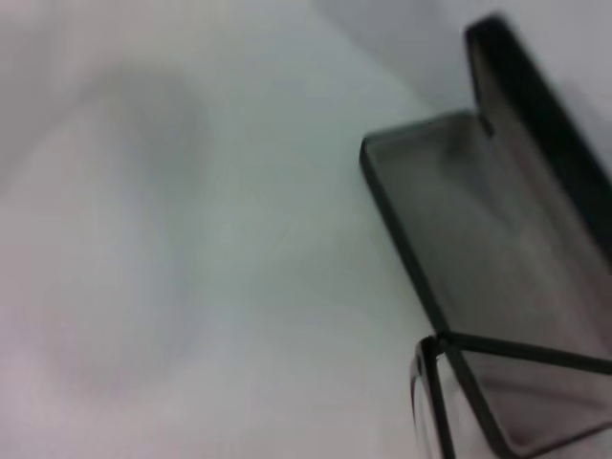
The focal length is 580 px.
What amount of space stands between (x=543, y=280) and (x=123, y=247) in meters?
0.20

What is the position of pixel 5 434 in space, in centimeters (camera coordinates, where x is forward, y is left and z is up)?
(23.6, 12.4, -8.2)

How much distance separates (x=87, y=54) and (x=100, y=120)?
0.05m

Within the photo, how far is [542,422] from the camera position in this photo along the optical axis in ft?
0.79

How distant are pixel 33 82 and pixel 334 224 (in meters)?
0.18

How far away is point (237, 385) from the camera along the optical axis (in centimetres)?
25.1

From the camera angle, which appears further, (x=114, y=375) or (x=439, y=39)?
(x=439, y=39)

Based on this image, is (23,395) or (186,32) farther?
(186,32)

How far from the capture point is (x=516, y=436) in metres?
0.24

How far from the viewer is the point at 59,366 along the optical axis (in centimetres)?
24.9

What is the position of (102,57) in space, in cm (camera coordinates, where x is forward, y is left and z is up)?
(32.6, 11.7, 9.7)

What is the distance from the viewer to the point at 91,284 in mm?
266

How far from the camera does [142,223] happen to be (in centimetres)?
28.1

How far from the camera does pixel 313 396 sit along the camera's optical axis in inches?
9.92

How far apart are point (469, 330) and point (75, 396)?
0.560 feet

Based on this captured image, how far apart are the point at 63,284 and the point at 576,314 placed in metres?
0.23

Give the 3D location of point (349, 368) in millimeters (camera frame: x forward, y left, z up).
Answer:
(258, -16, -61)

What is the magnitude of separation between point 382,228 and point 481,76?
0.08 metres

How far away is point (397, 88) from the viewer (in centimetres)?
33.2

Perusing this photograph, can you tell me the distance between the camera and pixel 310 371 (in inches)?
10.09
